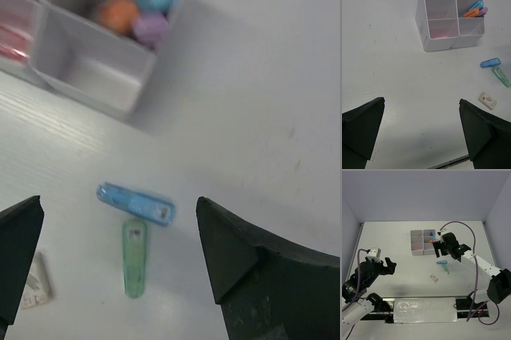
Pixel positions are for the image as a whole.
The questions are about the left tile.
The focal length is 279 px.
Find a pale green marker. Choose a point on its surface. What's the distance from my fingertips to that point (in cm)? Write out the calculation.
Where the fingertips would meet: at (118, 203), depth: about 14.9 cm
Pale green marker: at (134, 256), depth: about 29.6 cm
Ahead = object depth - fingertip depth = 29.6 - 14.9 = 14.7 cm
Right of the fingertips: about 1.2 cm
Down from the fingertips: about 7.6 cm
Total distance = sqrt(ahead^2 + right^2 + down^2) = sqrt(14.7^2 + 1.2^2 + 7.6^2) = 16.6 cm
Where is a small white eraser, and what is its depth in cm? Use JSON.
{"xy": [36, 283], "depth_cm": 29.3}
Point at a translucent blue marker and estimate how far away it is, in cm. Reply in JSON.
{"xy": [135, 204], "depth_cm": 29.4}
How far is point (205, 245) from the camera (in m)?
0.131
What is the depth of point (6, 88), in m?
0.300
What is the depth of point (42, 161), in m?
0.303
